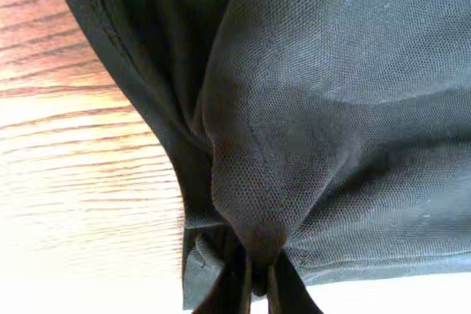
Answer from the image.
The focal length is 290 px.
Operator: fingertips to the black cloth near 340,110, forward component along the tool axis only?
Robot: 41 millimetres.
Operator: which direction should the robot hand go, and how much, to face the black cloth near 340,110 straight on
Robot: 33 millimetres to the right; 38 millimetres up.
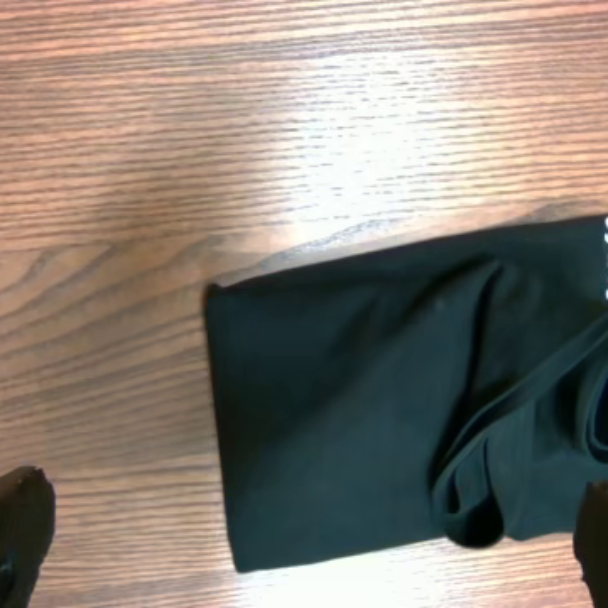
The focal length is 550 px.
Operator: fingertips to the black cloth near 456,374, forward component along the tool axis only?
Robot: 178 millimetres.
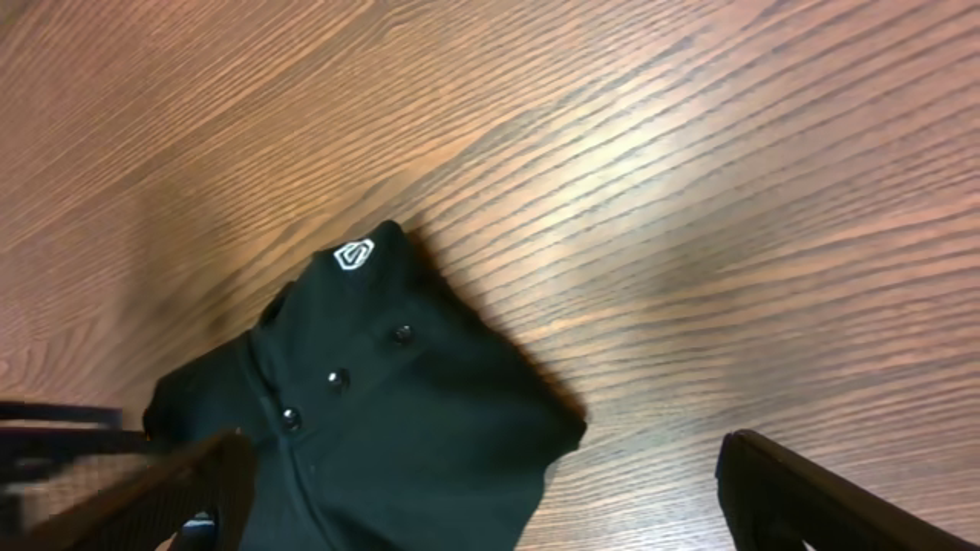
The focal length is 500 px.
Operator: fingertips to the black cloth near 406,423, forward component along the tool axis only?
Robot: 137 millimetres.
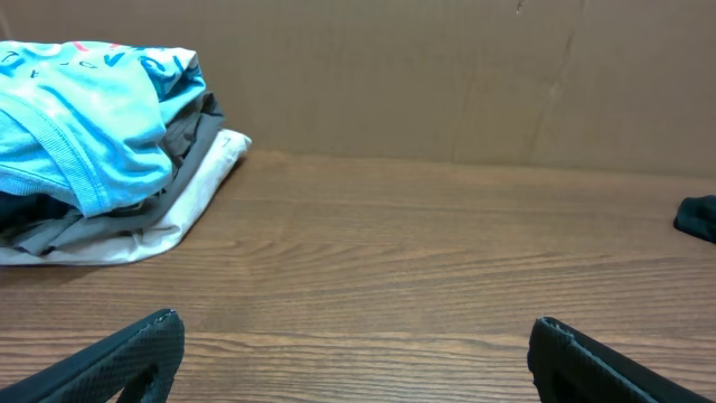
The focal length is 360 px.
Operator: fingertips to the light blue printed garment near 93,94, forward component along the tool axis only?
Robot: 242 millimetres.
